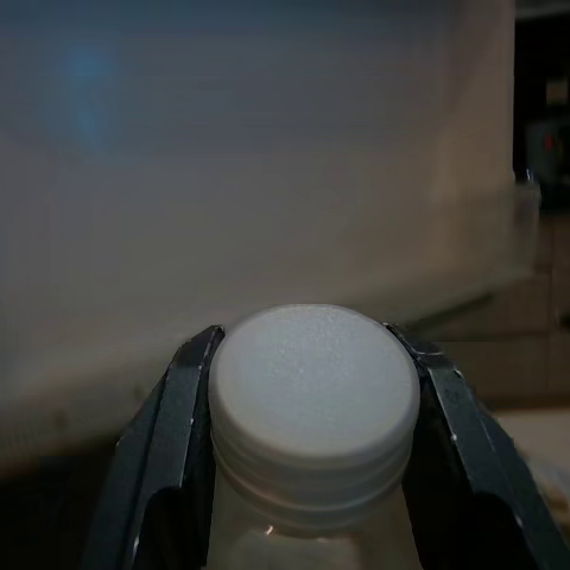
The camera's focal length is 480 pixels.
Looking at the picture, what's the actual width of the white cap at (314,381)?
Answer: 32 mm.
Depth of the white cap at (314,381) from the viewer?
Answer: 77 mm.
